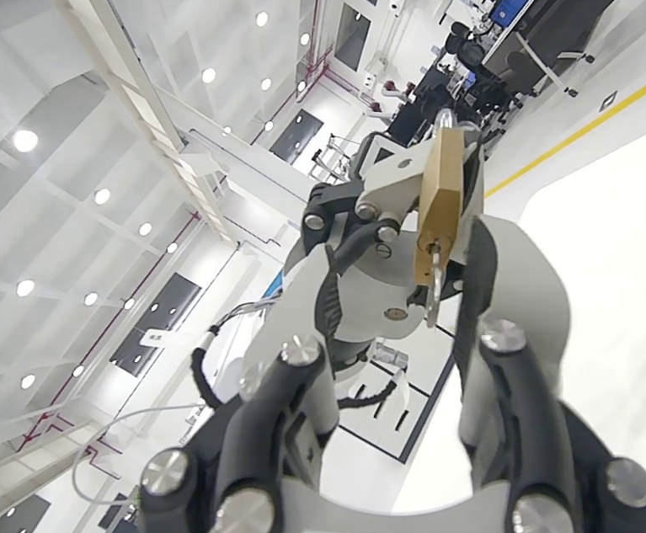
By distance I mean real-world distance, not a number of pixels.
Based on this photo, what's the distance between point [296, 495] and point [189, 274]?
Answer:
7.9 metres.
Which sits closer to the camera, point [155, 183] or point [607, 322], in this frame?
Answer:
Point [607, 322].
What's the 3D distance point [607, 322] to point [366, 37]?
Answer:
8.0 metres.
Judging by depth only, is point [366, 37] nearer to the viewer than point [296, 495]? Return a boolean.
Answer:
False
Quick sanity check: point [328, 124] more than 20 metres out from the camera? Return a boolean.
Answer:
False
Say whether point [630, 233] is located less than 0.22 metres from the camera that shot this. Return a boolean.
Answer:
False
